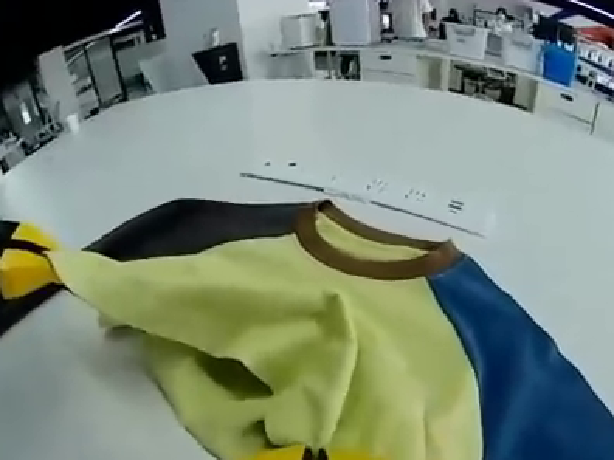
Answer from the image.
Question: If I'm looking through this camera, how far away is point (194, 226)? Answer in a sentence.
Answer: The photo places point (194, 226) at a depth of 31.2 cm.

Question: distance camera point (203, 192)
Answer in a sentence.
Answer: Along the camera's viewing axis, point (203, 192) is 37.8 cm out.

Question: camera to point (506, 209) distance pls
Answer in a sentence.
Answer: Point (506, 209) has a depth from the camera of 29.5 cm.

Question: I'd like the distance from the camera to point (456, 101). Answer in a sentence.
Answer: The distance from the camera to point (456, 101) comes out to 65.7 cm.

Question: Find the depth of point (242, 350). Answer in a sentence.
Answer: The z-distance from the camera to point (242, 350) is 16.0 cm.

Question: Of point (566, 144) and point (498, 174), which one is farther from the camera? Answer in a sentence.
Answer: Comparing point (498, 174) with point (566, 144), the object at greater depth is point (566, 144).

